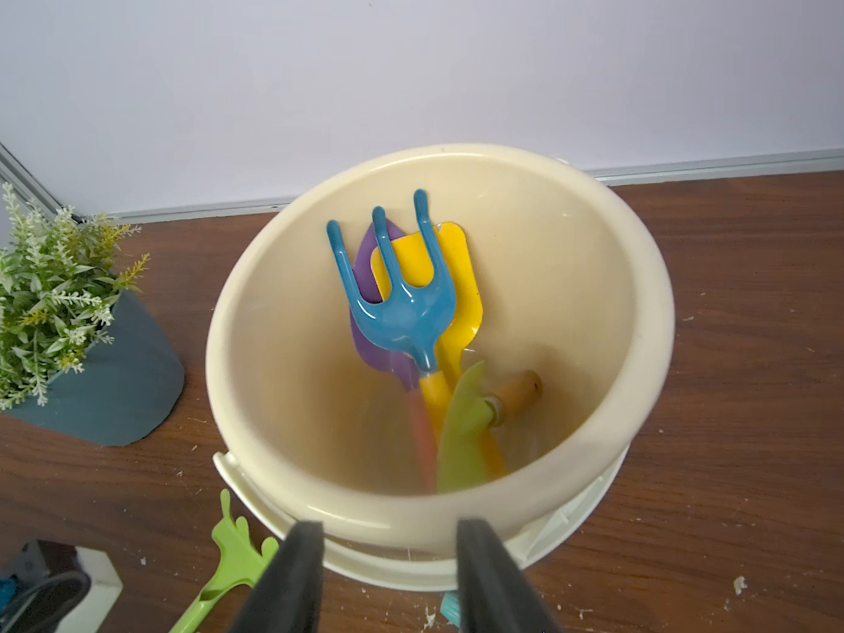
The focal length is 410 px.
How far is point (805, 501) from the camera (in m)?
0.268
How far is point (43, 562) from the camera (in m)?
0.208
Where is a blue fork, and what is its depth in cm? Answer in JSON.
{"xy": [402, 324], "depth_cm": 26.5}
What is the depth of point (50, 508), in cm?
40.4
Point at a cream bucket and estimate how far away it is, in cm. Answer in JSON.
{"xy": [573, 281], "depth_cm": 22.7}
